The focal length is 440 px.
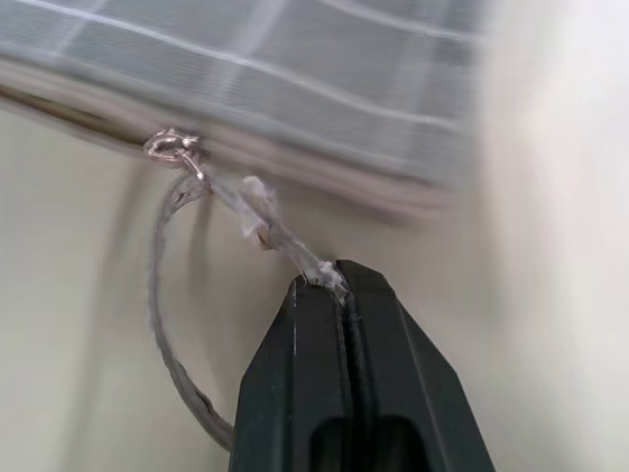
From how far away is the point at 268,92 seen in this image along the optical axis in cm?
9.6

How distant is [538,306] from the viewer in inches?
3.77

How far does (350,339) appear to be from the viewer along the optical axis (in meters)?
0.070

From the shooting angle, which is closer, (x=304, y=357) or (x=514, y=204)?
(x=304, y=357)

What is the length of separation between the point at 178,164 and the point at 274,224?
0.085ft

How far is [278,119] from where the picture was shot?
93mm

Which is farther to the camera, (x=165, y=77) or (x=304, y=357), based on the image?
(x=165, y=77)

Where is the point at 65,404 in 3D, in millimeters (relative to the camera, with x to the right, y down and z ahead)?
(-56, 38, 97)

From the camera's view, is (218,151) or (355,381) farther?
(218,151)

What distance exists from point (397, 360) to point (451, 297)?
39 mm

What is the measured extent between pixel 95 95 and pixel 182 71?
0.76 inches

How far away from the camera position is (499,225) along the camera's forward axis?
0.336 feet

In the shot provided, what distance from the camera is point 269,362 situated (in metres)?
0.064

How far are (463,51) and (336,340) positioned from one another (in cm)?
8.0

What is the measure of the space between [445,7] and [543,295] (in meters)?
0.075

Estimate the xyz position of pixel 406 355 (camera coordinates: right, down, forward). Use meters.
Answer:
(0.013, 0.018, 0.064)

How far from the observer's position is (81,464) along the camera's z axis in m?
0.090

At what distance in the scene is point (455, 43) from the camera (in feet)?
0.350

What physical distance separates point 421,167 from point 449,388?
4.9 centimetres

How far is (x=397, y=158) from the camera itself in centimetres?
9.3

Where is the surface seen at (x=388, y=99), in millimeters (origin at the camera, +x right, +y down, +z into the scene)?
(16, -30, 98)
